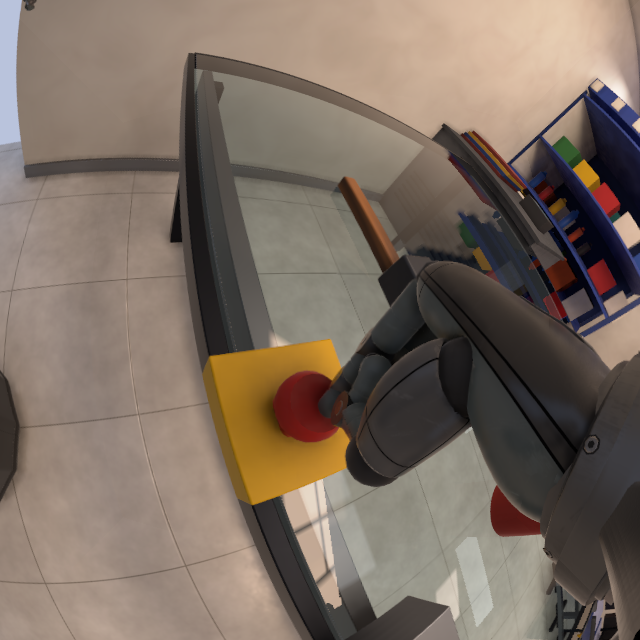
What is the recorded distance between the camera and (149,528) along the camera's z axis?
2.167 feet

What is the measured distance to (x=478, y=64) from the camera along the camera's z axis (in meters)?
1.148

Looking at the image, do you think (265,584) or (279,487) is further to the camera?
(265,584)

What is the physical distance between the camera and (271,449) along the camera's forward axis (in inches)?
7.44

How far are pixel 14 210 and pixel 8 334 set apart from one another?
697 millimetres

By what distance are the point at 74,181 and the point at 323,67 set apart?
4.700 feet

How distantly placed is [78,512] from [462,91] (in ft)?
9.412

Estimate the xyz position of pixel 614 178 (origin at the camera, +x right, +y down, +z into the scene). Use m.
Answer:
(3.821, -1.836, 2.053)

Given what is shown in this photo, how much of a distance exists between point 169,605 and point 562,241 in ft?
16.166

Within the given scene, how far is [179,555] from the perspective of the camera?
0.659 meters

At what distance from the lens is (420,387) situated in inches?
3.29

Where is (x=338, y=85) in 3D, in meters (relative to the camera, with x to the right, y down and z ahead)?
(0.100, -1.273, 1.225)

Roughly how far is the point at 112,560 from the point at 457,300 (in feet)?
3.755

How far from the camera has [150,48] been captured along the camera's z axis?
27.81 inches

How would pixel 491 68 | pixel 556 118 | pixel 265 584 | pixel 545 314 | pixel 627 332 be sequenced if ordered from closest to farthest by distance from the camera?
1. pixel 545 314
2. pixel 265 584
3. pixel 491 68
4. pixel 556 118
5. pixel 627 332

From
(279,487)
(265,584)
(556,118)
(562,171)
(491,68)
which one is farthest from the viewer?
(562,171)

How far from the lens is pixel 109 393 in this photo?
803 mm

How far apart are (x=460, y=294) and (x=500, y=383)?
0.042 metres

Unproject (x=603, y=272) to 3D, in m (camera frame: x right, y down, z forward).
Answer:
(2.698, -0.452, 1.814)

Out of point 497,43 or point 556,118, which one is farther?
point 556,118

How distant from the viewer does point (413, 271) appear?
13.83 inches

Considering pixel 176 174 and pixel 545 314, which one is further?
pixel 176 174

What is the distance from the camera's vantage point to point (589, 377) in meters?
0.045
